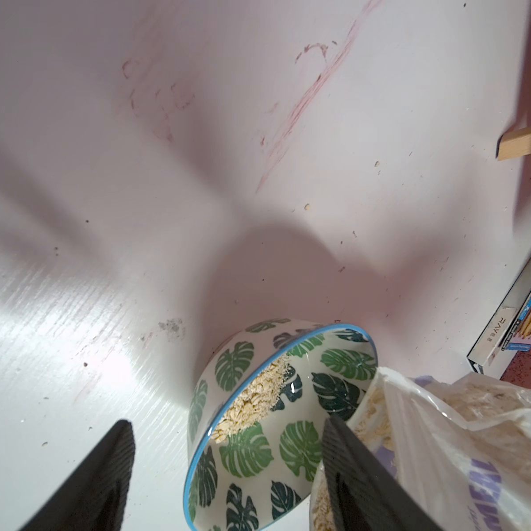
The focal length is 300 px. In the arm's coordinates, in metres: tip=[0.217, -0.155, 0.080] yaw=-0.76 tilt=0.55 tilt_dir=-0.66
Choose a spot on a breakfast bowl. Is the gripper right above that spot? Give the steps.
Breakfast bowl: at (231, 368)
Where the gripper would land: (156, 319)
Error right in the image ≈ 0.020 m
Error up in the image ≈ -0.008 m
Image right, in the arm's axes = (cos(yaw), sin(yaw)) = (cos(-0.76), sin(-0.76)) = (0.725, -0.689)
Image up, in the arm's axes = (-sin(yaw), cos(yaw)) = (0.689, 0.725)
Move = error right × image right + error up × image up = 0.020 × (0.725, -0.689) + (-0.008) × (0.689, 0.725) = (0.009, -0.020) m
Target = tip + move = (0.217, -0.155) + (0.009, -0.020) = (0.226, -0.175) m
Length of the move = √(0.009² + (-0.020)²) = 0.022 m
Lined up (within 0.02 m)? 0.022 ≥ 0.02, so no
